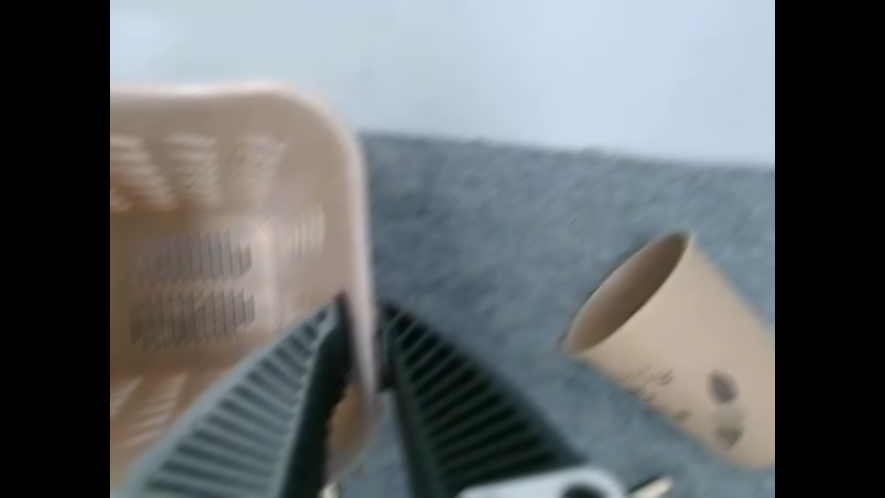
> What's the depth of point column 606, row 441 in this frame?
10.2 inches
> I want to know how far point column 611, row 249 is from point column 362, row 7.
6.7 inches
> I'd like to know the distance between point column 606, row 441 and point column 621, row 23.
7.9 inches
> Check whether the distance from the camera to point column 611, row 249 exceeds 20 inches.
no
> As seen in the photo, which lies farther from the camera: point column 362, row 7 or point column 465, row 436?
point column 362, row 7
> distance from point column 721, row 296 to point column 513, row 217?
4.1 inches
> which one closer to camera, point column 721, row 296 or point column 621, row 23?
point column 721, row 296
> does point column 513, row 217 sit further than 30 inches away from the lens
no
